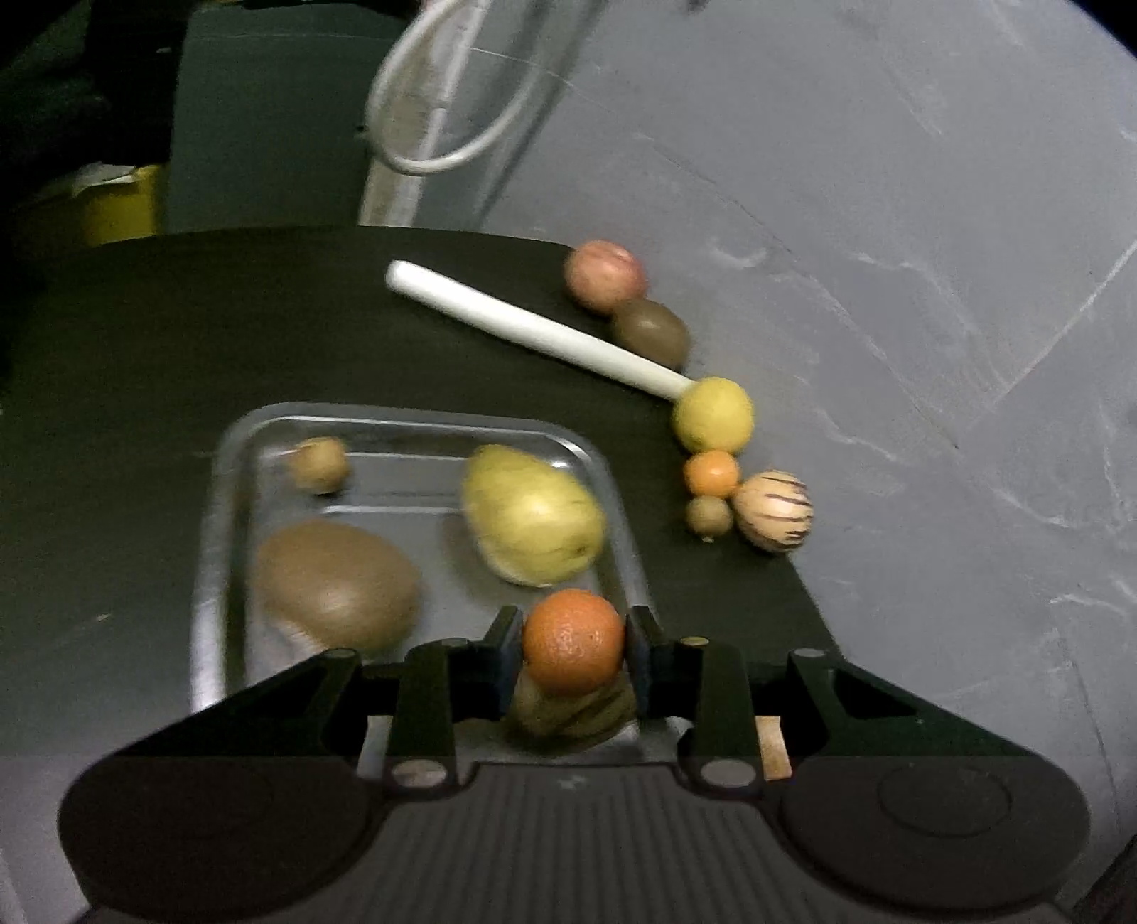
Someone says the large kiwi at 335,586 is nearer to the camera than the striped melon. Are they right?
yes
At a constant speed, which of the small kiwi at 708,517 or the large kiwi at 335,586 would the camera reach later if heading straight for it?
the small kiwi
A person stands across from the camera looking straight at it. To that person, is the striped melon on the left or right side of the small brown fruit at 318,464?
left
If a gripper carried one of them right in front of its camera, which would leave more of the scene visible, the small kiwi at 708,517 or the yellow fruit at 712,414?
the small kiwi
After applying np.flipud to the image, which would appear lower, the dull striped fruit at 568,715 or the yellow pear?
the yellow pear
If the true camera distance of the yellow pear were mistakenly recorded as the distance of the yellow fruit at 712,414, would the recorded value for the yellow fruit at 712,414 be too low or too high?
too low
